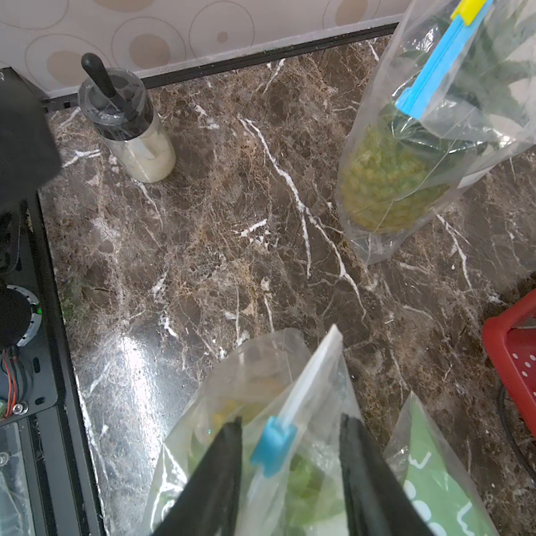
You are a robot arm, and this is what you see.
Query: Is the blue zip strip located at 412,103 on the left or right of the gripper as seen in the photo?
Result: right
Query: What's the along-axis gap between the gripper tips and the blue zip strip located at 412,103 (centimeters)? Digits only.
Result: 11.4
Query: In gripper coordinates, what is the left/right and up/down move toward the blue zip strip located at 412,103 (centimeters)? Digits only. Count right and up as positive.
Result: (6.2, 8.9)
